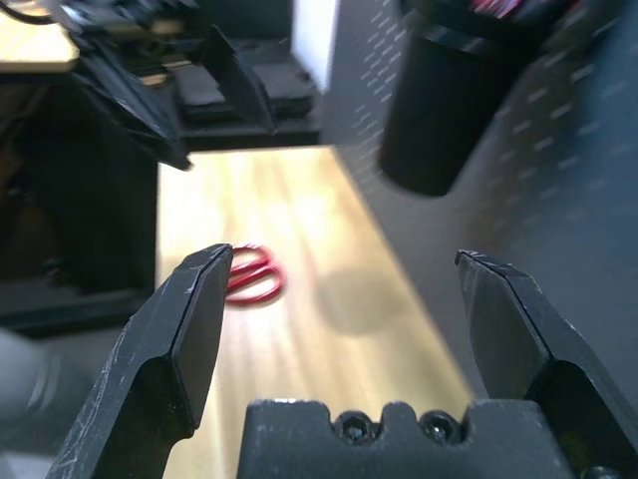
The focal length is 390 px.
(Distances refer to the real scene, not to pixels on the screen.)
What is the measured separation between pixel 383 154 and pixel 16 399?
0.391 meters

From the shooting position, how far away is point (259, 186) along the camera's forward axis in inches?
24.04

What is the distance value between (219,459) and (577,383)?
0.309m

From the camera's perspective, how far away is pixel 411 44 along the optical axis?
23.0 cm

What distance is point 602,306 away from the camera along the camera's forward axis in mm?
242

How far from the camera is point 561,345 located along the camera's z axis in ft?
0.261

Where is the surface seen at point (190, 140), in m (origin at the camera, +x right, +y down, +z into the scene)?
(-0.280, -0.222, 0.904)

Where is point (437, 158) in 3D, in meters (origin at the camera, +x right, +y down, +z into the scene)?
(0.081, -0.051, 0.255)

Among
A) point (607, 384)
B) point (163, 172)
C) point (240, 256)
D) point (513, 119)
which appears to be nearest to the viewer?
point (607, 384)

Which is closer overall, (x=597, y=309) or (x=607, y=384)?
(x=607, y=384)

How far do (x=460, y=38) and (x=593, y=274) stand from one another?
16.8 centimetres

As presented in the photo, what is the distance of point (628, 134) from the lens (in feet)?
0.717

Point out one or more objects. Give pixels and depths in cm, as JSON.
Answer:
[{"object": "scissors", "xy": [249, 274], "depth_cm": 46.0}]

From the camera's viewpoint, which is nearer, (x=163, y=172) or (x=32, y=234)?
(x=163, y=172)

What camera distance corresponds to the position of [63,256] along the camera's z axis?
1.020m

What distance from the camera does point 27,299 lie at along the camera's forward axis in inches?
44.14

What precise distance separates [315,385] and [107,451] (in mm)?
329

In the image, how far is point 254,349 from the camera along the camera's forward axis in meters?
0.392
